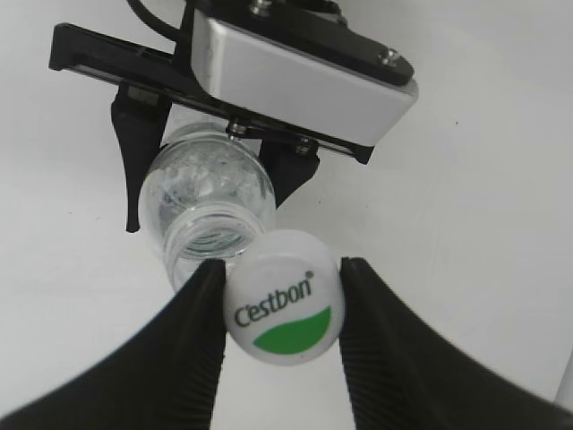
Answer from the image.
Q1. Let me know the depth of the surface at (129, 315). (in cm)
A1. 29.5 cm

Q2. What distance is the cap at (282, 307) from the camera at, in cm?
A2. 9.8 cm

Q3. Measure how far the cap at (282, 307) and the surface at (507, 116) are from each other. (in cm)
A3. 28.4 cm

